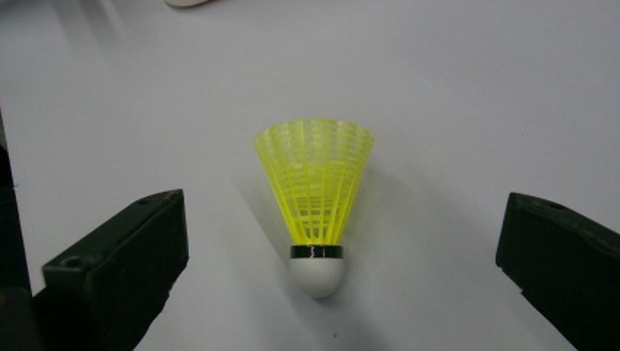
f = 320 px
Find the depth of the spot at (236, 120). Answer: 0.23 metres
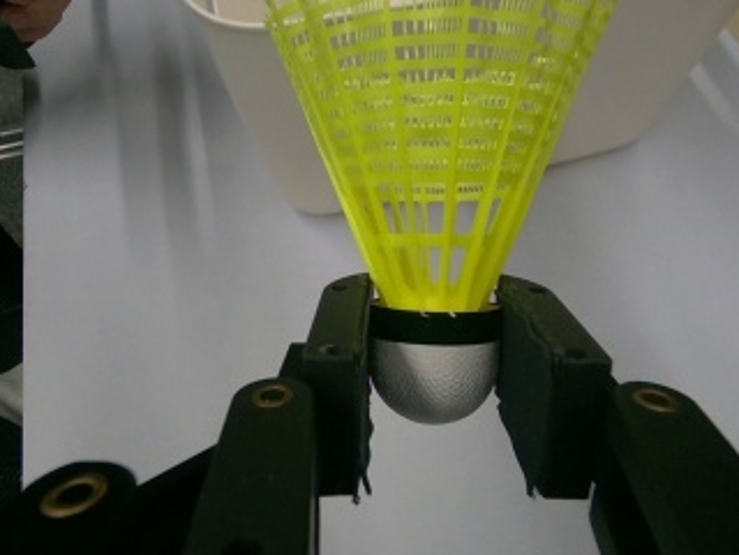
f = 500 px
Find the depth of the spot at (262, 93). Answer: 0.20 metres
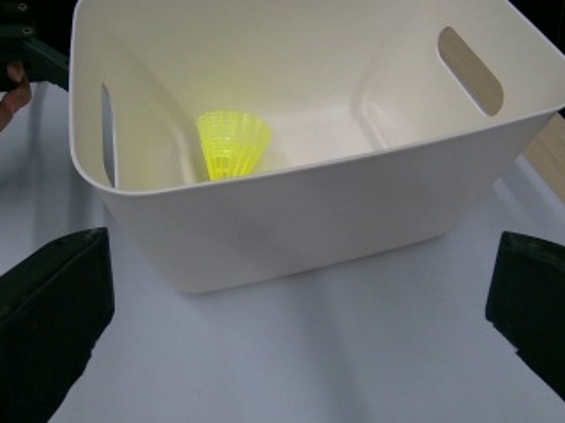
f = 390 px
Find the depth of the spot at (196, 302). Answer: 0.28 metres
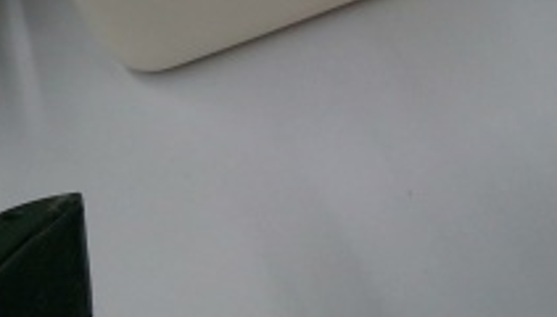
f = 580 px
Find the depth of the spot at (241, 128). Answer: 0.29 metres
